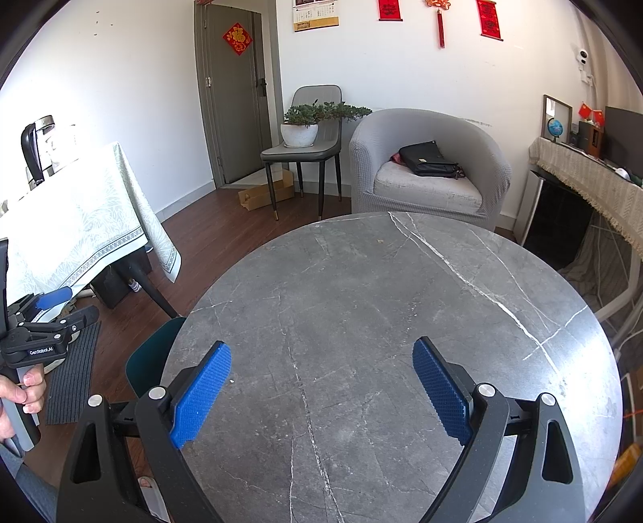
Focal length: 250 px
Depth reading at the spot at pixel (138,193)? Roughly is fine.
48cm
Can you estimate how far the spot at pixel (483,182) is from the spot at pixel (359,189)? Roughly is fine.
56cm
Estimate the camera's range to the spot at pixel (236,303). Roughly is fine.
23cm
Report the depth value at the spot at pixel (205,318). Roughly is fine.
22cm
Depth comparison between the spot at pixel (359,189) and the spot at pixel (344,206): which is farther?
the spot at pixel (344,206)
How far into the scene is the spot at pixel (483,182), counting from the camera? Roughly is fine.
84cm
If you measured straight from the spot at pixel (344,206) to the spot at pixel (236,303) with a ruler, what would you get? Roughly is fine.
147cm
